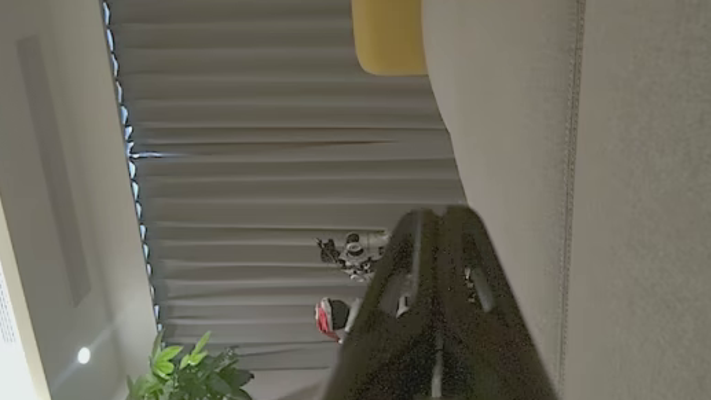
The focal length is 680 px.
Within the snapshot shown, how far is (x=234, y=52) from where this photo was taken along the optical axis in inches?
152.25

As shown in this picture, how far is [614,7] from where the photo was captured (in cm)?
32.5

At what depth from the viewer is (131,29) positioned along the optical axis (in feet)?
12.598

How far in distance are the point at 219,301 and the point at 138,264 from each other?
535 mm

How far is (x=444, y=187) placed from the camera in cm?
400.3

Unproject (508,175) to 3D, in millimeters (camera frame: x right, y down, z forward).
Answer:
(179, -29, 778)

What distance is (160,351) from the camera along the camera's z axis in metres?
4.021

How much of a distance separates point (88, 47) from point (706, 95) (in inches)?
156.29

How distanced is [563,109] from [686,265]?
0.392 meters

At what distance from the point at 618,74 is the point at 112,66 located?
3.875 meters

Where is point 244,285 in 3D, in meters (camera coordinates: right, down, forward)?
(-0.679, 0.526, 4.332)

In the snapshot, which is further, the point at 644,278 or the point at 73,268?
the point at 73,268

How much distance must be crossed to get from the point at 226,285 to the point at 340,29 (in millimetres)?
1729

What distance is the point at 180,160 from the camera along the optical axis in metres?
4.085

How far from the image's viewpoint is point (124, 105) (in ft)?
13.031

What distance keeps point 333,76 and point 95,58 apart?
4.190 ft

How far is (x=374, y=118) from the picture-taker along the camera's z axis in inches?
155.65

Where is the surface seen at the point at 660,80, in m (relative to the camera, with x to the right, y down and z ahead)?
(0.124, -0.049, 0.263)

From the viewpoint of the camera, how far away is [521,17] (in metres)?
0.705
